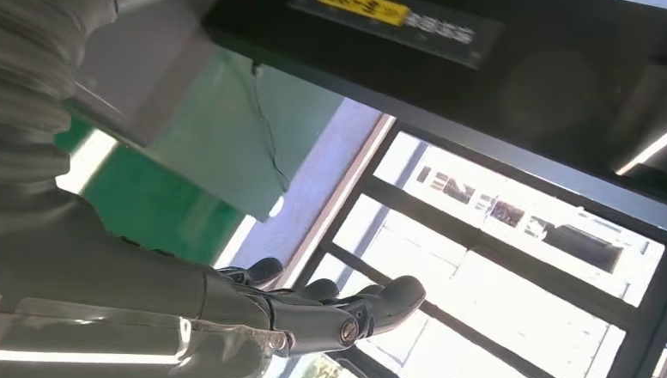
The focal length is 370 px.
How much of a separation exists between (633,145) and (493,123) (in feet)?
0.292

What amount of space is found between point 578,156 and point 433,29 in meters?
0.159

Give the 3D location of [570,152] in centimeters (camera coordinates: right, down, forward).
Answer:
(16.5, -2.5, 26.0)

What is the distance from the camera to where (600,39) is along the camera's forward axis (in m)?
0.281

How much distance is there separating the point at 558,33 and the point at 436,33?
9.3 centimetres

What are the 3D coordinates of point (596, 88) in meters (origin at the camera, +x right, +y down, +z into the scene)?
(0.189, -0.073, 0.269)

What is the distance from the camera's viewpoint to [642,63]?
0.875 ft

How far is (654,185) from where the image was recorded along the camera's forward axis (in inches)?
9.50

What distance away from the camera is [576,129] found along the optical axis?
0.867 ft

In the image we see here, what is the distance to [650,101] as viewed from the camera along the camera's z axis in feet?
0.843

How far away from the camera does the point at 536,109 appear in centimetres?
27.7

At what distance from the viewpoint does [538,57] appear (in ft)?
0.950

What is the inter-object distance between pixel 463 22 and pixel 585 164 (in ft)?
0.505

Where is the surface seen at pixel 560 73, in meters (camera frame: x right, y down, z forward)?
(0.170, -0.087, 0.280)

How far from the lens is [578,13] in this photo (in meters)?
0.293

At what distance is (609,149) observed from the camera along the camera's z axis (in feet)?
0.834
